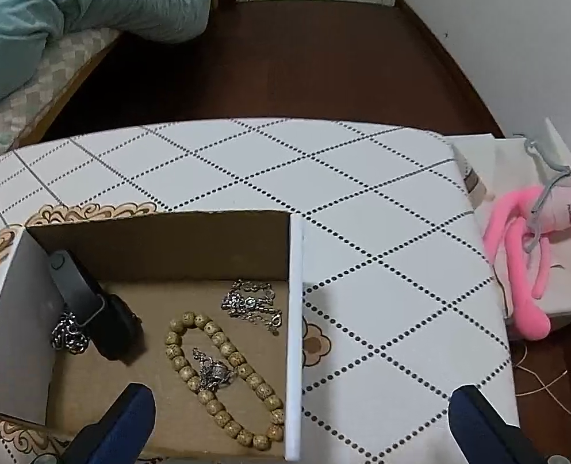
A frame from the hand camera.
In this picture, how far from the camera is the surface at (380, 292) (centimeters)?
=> Estimated at 23 cm.
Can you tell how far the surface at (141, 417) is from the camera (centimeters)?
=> The surface at (141, 417) sits about 9 cm away.
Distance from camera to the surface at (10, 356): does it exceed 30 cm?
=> no
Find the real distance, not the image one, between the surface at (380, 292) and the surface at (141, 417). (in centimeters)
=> Around 18 cm.
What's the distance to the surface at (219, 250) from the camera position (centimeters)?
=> Somewhere near 21 cm.
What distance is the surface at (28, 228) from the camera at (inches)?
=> Roughly 7 in from the viewpoint.
